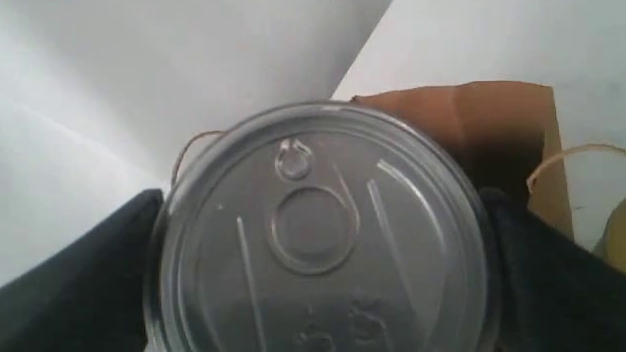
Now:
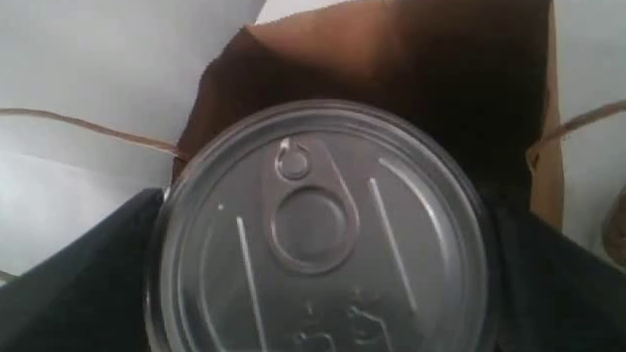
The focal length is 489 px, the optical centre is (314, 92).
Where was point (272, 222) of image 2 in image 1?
moved
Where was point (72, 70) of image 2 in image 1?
[196, 110]
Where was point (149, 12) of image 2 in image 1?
[255, 73]
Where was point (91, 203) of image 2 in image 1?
hidden
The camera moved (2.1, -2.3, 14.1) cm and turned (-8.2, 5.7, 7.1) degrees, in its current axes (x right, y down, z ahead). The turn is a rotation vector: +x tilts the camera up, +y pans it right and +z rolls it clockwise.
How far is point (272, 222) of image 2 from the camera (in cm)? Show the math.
Match in image 1: it moved, so can't triangulate
Depth: about 9.0 cm
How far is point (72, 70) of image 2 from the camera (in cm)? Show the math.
Match in image 1: (196, 110)
Lens distortion: small
Corrected for the turn = (196, 110) rotated by (8.2, -5.7, -7.1) degrees = (142, 57)
Shift in x = 142 - 72 = 70 px
Pixels from centre = 142 - 314 = -172 px
Depth = (focal length * move right - pixels from centre * move ahead) / shift = (489 * 2.1 - (-172) * 14.1) / 70 = (1026.9 - (-2425.2)) / 70 = 3452.1 / 70 = 49.3 cm
